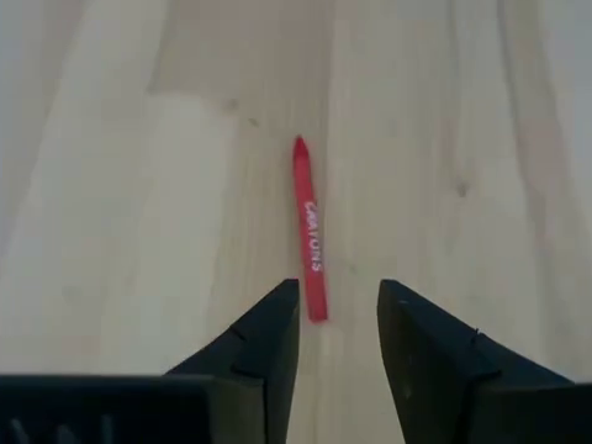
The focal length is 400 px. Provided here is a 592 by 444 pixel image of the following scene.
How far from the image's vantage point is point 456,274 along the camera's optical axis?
177 millimetres

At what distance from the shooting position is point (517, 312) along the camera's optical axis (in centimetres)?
17.1

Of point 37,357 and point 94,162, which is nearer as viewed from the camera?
point 37,357

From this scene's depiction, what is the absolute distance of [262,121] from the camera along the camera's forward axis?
0.20 meters

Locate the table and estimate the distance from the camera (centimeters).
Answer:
(545,185), 19.2 centimeters

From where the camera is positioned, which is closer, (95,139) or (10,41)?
(95,139)

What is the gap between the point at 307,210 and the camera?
0.605 feet

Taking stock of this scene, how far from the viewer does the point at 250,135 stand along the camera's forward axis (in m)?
0.20

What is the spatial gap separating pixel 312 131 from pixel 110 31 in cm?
13.1

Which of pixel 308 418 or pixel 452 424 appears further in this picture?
pixel 308 418

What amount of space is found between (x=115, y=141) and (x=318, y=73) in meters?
0.11

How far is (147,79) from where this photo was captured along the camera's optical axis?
214 mm

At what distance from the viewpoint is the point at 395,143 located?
0.657 ft

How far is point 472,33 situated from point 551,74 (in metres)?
0.05

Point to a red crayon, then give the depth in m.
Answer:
[307, 234], 0.181 m

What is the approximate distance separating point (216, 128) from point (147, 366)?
0.12 meters

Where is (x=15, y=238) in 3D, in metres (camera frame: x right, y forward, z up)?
(-0.129, 0.184, -0.008)

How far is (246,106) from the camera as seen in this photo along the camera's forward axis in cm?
20.8

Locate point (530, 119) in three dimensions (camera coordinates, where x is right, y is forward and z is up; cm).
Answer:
(12.2, 20.5, 5.4)
